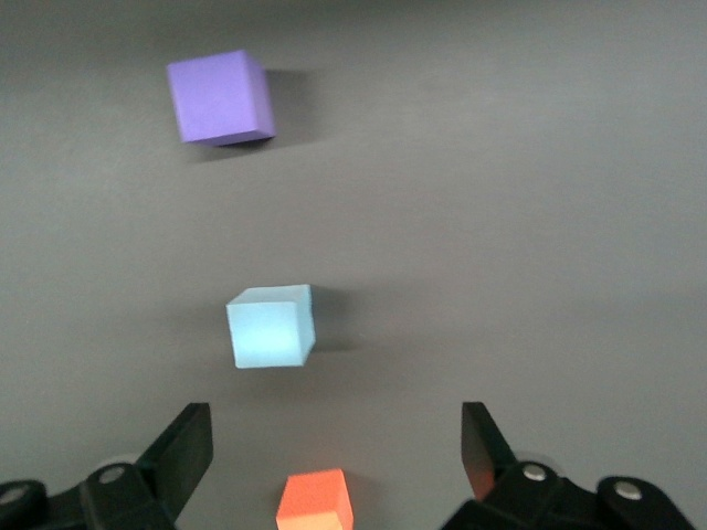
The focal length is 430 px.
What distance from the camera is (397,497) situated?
465mm

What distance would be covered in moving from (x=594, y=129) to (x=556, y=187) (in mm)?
59

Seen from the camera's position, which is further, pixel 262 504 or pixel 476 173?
pixel 262 504

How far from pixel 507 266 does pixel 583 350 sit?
11.6 centimetres

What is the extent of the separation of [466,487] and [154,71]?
1.718 ft

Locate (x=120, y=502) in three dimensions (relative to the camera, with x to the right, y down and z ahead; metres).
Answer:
(-0.052, 0.052, 0.093)

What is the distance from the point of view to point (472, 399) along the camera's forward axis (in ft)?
1.44

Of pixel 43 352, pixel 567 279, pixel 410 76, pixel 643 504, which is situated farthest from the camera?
pixel 43 352

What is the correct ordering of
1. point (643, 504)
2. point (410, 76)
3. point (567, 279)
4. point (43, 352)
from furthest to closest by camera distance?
1. point (43, 352)
2. point (567, 279)
3. point (410, 76)
4. point (643, 504)

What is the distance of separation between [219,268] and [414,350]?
212 millimetres

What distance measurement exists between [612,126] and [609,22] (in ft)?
0.28

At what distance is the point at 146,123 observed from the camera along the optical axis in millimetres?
402

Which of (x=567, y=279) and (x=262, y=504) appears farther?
(x=262, y=504)

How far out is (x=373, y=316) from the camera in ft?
1.40

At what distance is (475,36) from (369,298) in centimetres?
25.6

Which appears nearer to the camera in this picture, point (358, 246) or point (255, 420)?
point (358, 246)

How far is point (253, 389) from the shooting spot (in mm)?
450

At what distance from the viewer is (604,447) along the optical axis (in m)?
0.44

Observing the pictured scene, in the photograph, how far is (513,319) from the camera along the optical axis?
41.9 cm

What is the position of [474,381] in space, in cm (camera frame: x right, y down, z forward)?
(12.0, 11.7, 43.4)

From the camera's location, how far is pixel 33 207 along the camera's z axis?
42.4 centimetres

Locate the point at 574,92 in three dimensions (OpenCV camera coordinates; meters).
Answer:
(0.194, -0.155, 0.376)

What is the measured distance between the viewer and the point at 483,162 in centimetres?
39.2
